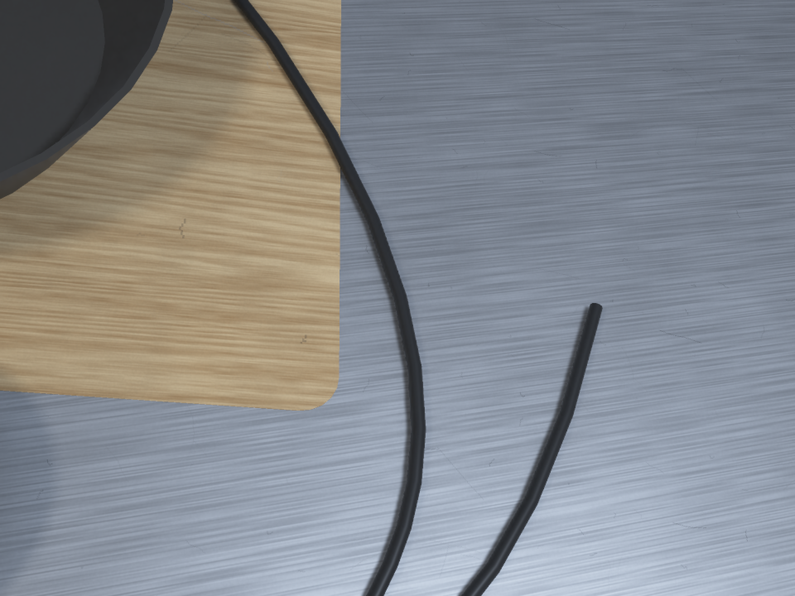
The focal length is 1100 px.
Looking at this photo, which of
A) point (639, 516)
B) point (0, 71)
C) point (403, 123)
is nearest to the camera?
point (639, 516)

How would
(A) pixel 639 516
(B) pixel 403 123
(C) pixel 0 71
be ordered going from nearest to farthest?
(A) pixel 639 516, (C) pixel 0 71, (B) pixel 403 123

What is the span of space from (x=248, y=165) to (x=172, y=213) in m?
0.04

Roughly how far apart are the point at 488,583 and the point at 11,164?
22.9cm

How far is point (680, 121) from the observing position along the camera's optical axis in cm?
49.5

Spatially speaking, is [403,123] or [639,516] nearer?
[639,516]

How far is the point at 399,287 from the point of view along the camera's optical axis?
41.1 centimetres

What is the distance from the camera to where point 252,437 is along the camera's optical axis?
37.4 centimetres

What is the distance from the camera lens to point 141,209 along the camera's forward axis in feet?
1.35

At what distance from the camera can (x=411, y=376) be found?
39.4 cm

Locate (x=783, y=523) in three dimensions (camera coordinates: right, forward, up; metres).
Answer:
(0.141, 0.400, -0.082)

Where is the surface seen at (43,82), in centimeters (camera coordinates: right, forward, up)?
(-13.8, 42.7, 8.4)

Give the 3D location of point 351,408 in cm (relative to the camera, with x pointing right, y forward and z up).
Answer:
(-1.6, 38.7, -3.9)

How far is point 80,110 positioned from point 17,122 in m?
0.02

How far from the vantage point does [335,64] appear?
46.9 centimetres

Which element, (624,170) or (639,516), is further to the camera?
(624,170)

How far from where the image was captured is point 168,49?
454 millimetres

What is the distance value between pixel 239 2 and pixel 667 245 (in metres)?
0.21

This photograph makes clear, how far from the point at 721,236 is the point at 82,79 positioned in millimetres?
271

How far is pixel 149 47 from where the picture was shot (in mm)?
394

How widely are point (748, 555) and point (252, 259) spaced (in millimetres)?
209

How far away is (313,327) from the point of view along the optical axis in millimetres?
401
